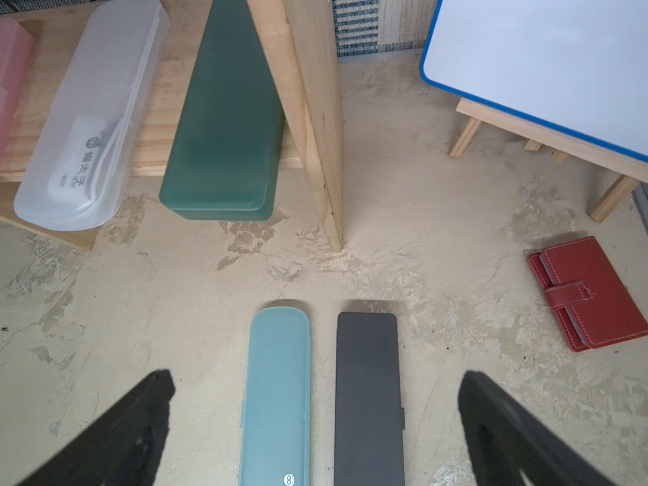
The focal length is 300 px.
Q1. how much left or right till im lined up with the whiteboard seen at 604,43
A1. Right 26.5 cm

Q2. What lateral correction lines the TCP up with the frosted case seen at 72,187?
A2. Left 17.5 cm

Q3. how far in front of the tool tip is the whiteboard seen at 604,43, along the approach
A3. Around 25.7 cm

Q4. How far ahead of the fingertips, along the gripper's axis, is the red wallet seen at 598,315?
A4. Around 18.7 cm

